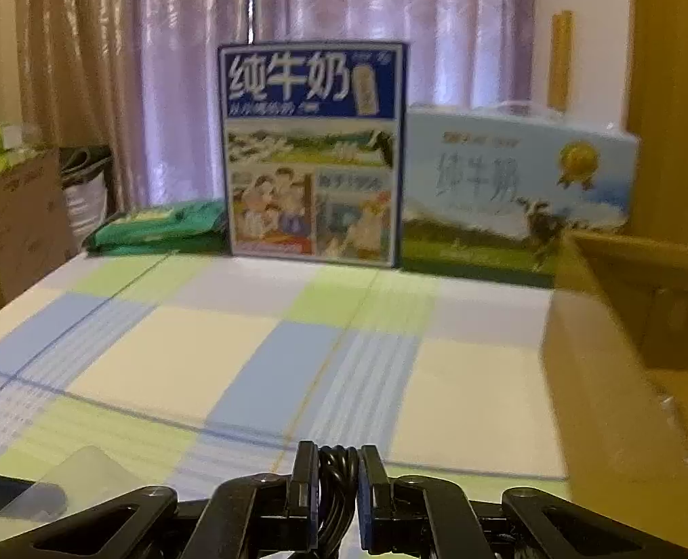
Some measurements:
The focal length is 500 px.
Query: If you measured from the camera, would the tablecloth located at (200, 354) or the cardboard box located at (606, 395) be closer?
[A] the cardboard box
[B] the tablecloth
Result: [A] the cardboard box
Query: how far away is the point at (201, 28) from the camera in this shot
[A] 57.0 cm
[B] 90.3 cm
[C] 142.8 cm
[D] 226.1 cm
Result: [C] 142.8 cm
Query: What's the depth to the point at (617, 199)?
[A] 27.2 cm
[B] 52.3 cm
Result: [B] 52.3 cm
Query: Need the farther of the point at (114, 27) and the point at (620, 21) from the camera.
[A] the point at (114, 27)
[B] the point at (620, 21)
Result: [A] the point at (114, 27)
